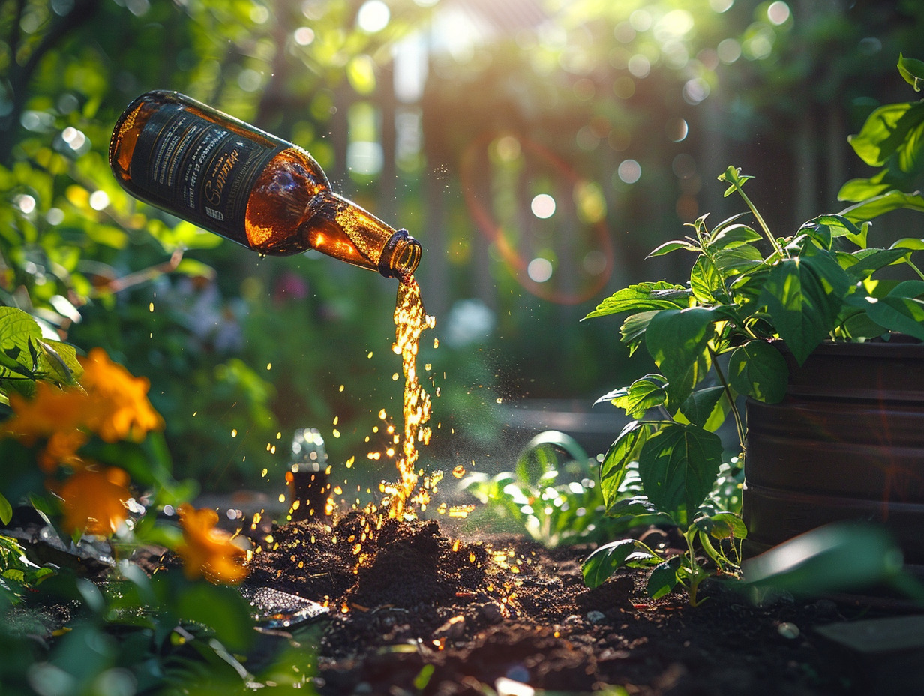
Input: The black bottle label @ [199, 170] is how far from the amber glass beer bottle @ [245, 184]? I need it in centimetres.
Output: about 3 centimetres
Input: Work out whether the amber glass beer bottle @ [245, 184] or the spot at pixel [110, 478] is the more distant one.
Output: the amber glass beer bottle @ [245, 184]
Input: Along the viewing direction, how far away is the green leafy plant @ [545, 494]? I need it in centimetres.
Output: about 80 centimetres
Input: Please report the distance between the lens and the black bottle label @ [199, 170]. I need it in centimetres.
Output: about 69 centimetres
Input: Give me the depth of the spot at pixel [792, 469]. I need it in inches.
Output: about 23 inches
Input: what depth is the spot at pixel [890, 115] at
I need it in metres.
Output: about 0.60 metres
